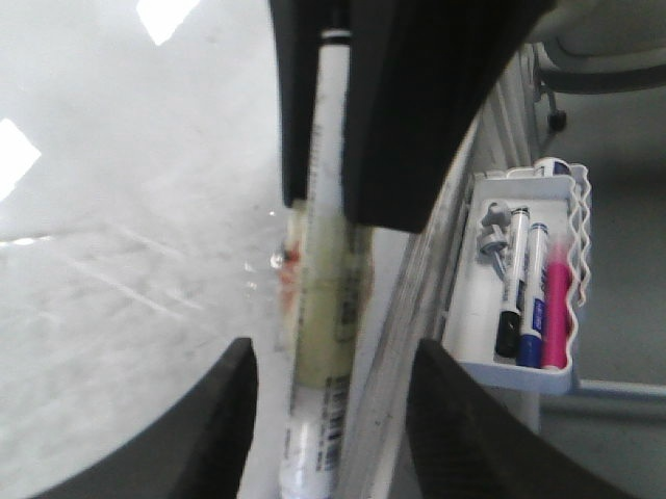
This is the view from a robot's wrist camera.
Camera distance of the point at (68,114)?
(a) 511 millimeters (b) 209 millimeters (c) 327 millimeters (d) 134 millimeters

b

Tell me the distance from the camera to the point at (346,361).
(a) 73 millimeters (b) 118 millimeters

b

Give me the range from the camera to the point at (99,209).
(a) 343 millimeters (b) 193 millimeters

b

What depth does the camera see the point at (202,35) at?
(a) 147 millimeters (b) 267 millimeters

b

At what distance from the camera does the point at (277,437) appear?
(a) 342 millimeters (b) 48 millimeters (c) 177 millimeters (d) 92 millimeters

c

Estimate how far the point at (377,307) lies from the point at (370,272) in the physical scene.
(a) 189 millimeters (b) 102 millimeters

b

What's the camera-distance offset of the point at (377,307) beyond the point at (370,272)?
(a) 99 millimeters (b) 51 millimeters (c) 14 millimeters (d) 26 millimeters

a

